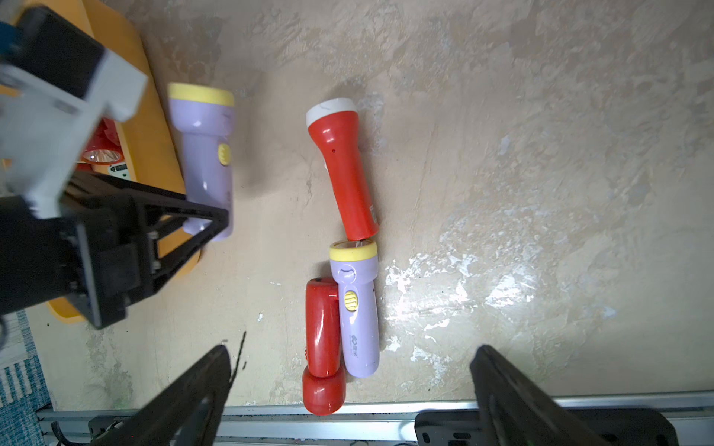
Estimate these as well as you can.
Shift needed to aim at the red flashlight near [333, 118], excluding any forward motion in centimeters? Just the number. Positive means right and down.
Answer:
(-1.8, -6.6)
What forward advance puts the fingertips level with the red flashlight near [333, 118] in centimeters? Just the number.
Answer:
16.3
